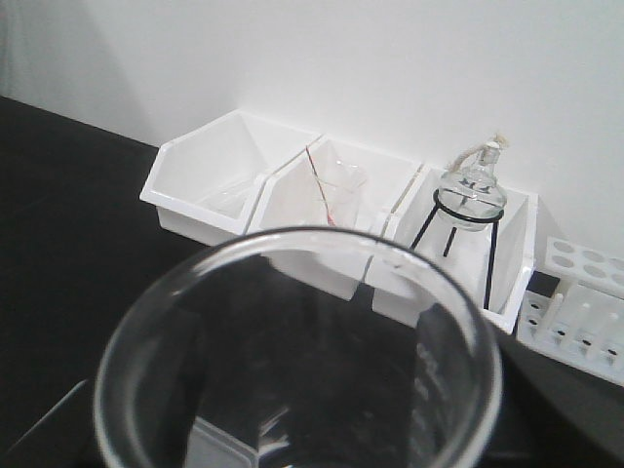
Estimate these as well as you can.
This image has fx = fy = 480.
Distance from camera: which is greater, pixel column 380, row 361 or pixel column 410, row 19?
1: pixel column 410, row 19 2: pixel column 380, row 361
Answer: 1
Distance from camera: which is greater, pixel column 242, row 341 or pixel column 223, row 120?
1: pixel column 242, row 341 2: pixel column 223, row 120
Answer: 2
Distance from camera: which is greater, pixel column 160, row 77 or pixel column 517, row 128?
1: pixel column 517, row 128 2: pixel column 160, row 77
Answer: 2
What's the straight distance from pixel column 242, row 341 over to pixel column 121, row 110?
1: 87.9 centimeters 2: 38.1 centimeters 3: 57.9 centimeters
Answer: 1
